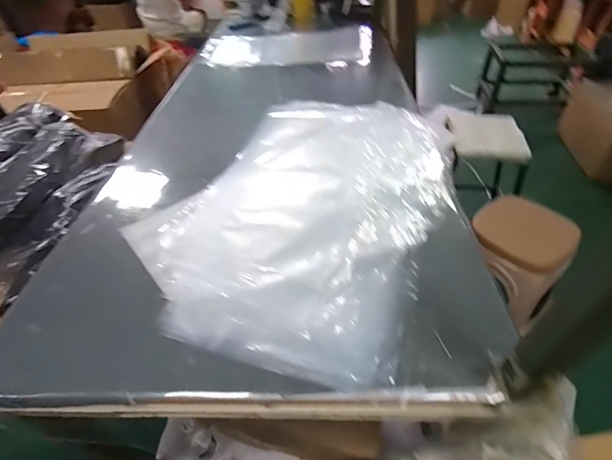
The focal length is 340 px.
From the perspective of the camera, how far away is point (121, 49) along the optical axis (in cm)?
199.2

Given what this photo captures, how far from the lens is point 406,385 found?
440 millimetres

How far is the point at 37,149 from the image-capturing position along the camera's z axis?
1.049m

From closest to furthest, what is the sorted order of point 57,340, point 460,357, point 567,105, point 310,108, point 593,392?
point 460,357
point 57,340
point 310,108
point 593,392
point 567,105

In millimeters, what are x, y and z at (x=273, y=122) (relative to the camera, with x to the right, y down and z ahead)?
(-87, -291, 920)

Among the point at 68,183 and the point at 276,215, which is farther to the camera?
the point at 68,183

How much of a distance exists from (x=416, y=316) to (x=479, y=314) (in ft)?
0.296

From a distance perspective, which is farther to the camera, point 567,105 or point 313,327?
point 567,105

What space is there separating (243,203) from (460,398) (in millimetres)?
492

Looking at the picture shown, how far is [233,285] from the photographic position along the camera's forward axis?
0.568 metres

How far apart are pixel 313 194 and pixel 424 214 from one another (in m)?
0.222

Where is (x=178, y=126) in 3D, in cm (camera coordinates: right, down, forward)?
(-37.5, -30.5, 100.5)

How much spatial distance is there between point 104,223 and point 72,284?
0.153 metres

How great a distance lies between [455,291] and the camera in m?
0.527

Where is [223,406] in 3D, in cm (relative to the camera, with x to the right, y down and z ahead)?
(-11.1, 23.7, 45.9)

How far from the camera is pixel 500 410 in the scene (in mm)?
433

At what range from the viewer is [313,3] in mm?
1656

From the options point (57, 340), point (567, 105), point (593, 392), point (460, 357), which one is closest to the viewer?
point (460, 357)

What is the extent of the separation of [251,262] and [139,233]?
0.232 m

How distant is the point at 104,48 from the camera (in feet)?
6.531

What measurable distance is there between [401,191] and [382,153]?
5.36 inches

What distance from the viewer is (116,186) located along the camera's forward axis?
88.2 cm
